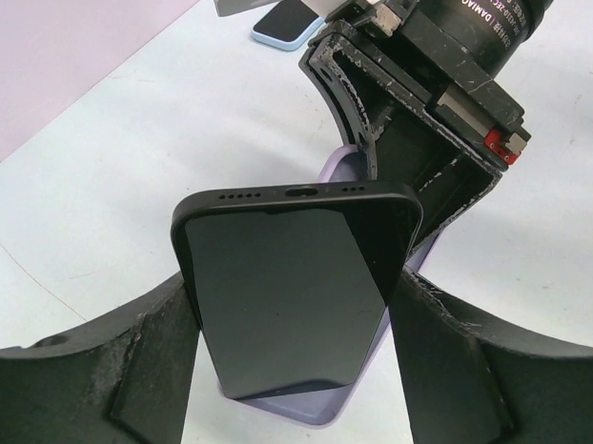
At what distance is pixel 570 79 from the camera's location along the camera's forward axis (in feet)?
1.319

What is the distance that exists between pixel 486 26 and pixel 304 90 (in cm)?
31.3

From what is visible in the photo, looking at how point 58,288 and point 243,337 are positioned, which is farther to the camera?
point 58,288

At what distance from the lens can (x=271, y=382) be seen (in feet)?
0.554

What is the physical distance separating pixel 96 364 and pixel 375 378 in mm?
251

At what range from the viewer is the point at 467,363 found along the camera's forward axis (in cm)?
7.8

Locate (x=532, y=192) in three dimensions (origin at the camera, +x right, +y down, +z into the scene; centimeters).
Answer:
(21.9, -2.7, 33.9)

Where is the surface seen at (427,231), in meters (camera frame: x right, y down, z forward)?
(0.066, 0.005, 0.186)

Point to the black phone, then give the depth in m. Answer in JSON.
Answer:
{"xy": [289, 290], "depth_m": 0.126}

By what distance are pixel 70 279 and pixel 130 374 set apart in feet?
1.091

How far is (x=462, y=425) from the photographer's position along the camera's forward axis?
3.17 inches

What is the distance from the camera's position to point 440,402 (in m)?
0.092

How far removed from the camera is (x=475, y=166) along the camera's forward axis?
0.170 metres

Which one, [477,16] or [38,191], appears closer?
[477,16]

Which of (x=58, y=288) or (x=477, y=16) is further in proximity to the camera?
(x=58, y=288)

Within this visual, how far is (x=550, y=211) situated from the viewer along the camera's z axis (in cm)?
32.7

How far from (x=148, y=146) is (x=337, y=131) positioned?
0.218 meters

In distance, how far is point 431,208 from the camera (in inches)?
7.14
